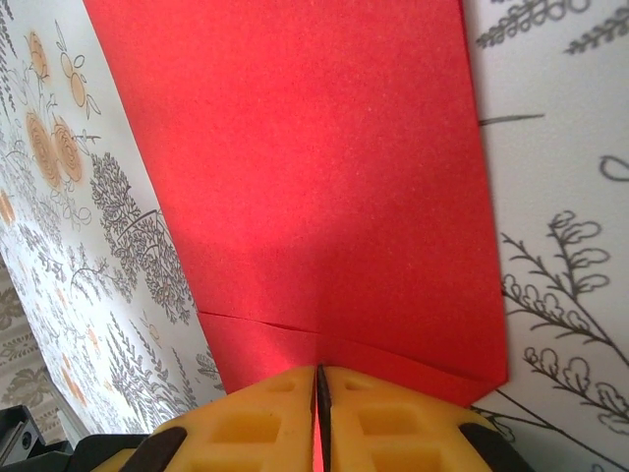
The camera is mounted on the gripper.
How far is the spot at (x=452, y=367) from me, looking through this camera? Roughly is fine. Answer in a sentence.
Measured from the camera, the spot at (x=452, y=367) is 7 cm away.
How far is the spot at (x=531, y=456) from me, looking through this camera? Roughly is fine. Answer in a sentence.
Measured from the camera, the spot at (x=531, y=456) is 6 cm away.
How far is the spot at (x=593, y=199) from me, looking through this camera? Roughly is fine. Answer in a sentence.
Measured from the camera, the spot at (x=593, y=199) is 5 cm away.
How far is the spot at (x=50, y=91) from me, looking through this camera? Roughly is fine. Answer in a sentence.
Measured from the camera, the spot at (x=50, y=91) is 16 cm away.
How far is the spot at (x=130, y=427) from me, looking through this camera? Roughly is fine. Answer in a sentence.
Measured from the camera, the spot at (x=130, y=427) is 28 cm away.
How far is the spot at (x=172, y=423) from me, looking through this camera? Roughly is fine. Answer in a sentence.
Measured from the camera, the spot at (x=172, y=423) is 6 cm away.
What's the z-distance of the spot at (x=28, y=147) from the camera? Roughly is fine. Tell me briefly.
The camera depth at the spot at (x=28, y=147) is 22 cm.
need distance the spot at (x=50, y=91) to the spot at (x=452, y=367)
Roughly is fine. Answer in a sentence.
The real-world distance between the spot at (x=50, y=91) and the spot at (x=452, y=367) is approximately 19 cm.
